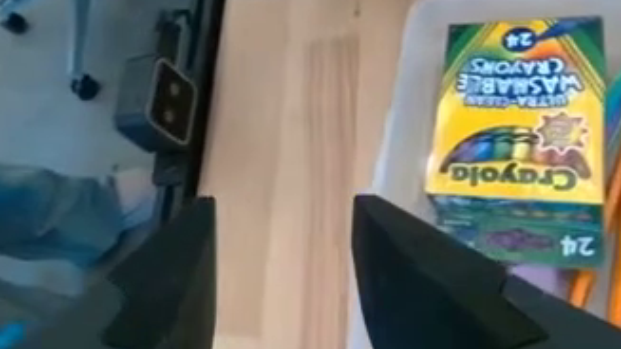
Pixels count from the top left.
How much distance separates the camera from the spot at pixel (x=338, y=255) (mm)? 332mm
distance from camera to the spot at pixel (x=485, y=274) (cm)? 8cm
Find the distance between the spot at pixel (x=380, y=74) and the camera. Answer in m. 0.36m
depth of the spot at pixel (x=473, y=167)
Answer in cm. 29cm
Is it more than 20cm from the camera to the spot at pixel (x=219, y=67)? yes
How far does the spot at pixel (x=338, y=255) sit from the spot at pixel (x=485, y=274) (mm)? 255mm
